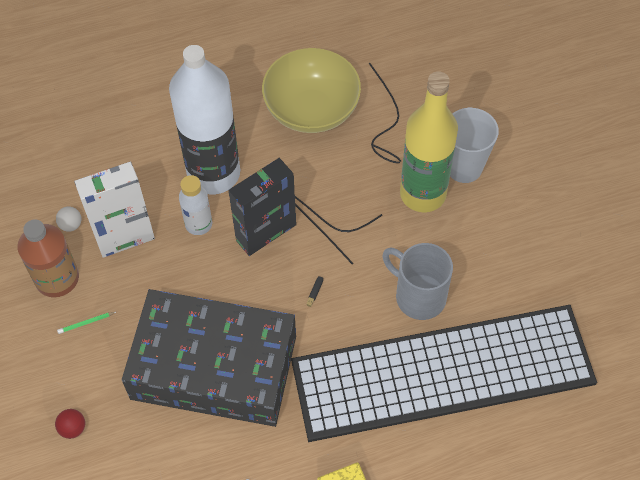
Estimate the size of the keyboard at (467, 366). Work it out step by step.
Physical size ~ 43.3 cm
Opposite edges: (299, 400), (583, 343)
Apparent size = sqrt((583 - 299)**2 + (400 - 343)**2) = 290 px
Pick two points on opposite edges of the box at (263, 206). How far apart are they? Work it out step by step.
Physical size ~ 11.3 cm
Opposite edges: (234, 226), (293, 186)
Apparent size = sqrt((293 - 234)**2 + (226 - 186)**2) = 71 px
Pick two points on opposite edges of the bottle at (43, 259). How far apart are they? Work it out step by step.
Physical size ~ 6.8 cm
Opposite edges: (26, 268), (68, 247)
Apparent size = sqrt((68 - 26)**2 + (268 - 247)**2) = 47 px
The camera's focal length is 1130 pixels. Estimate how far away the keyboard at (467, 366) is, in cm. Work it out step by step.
Depth = focal length * physical size / apparent size = 1130 * 43.3 / 290 = 168.7 cm
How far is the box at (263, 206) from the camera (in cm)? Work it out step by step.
Depth = focal length * physical size / apparent size = 1130 * 11.3 / 71 = 179.8 cm
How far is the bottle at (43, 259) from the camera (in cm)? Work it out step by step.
Depth = focal length * physical size / apparent size = 1130 * 6.8 / 47 = 163.5 cm
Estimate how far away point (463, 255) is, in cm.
178.5
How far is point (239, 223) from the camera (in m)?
1.72
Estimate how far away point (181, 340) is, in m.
1.63
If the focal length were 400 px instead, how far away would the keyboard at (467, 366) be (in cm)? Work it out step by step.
Depth = focal length * physical size / apparent size = 400 * 43.3 / 290 = 59.7 cm
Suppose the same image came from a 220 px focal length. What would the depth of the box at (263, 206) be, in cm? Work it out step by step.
Depth = focal length * physical size / apparent size = 220 * 11.3 / 71 = 35.0 cm
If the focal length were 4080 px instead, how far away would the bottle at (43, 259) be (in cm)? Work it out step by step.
Depth = focal length * physical size / apparent size = 4080 * 6.8 / 47 = 590.3 cm
